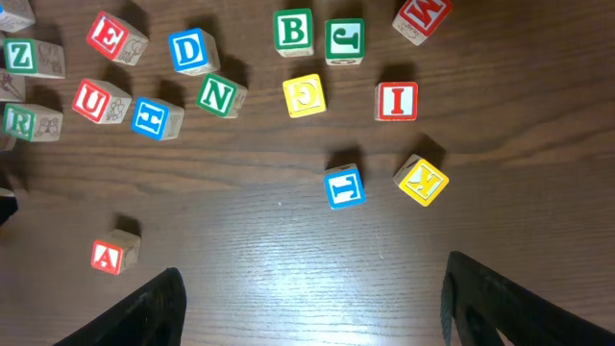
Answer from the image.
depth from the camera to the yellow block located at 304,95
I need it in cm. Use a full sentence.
The camera sees the yellow block located at 304,95 at a depth of 25 centimeters.
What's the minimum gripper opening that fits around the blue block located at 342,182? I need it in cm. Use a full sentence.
The blue block located at 342,182 has a width of 3 centimeters.
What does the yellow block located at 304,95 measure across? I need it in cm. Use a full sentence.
To fit around the yellow block located at 304,95, the fingers should spread 3 centimeters.
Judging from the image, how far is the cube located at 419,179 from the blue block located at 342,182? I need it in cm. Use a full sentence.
In the real scene, the cube located at 419,179 and the blue block located at 342,182 are separated by 6 centimeters, point to point.
